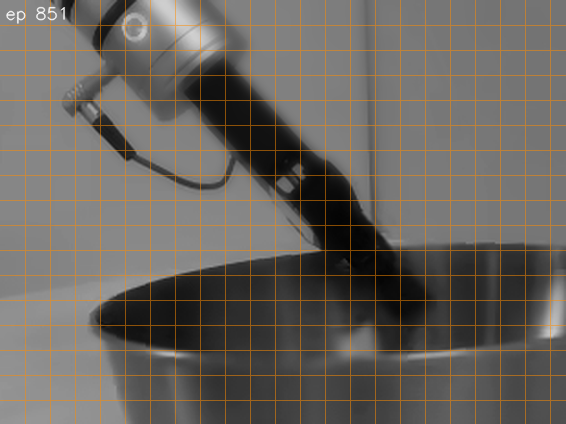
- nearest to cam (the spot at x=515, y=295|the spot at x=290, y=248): The spot at x=515, y=295.
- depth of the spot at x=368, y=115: 41.3 inches.
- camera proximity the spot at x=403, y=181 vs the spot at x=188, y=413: The spot at x=188, y=413.
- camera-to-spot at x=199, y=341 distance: 18.9 inches.
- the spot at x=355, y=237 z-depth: 19.5 inches.
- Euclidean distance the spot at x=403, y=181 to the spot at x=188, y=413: 27.4 inches.
